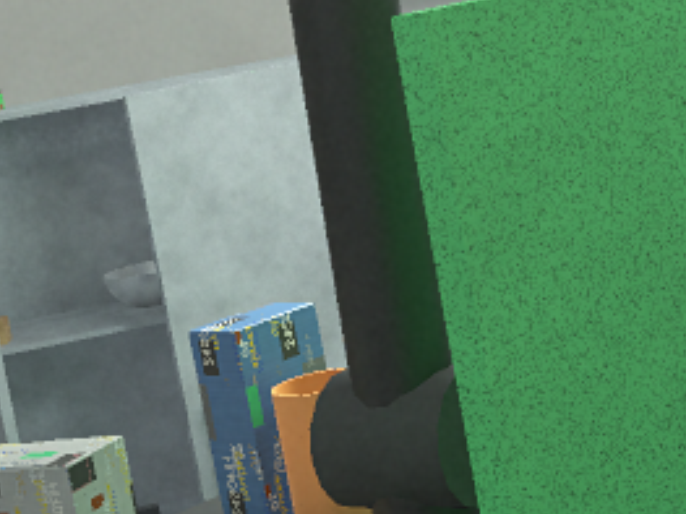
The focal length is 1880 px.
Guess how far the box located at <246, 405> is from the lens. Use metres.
1.51 metres
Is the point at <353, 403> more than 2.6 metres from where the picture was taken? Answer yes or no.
No
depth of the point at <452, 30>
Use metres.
0.85 metres
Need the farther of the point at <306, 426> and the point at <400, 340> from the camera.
The point at <306, 426>
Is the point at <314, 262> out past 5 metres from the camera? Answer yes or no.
No
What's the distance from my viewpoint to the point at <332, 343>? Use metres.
2.55 metres
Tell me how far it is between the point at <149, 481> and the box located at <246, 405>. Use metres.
1.33 metres
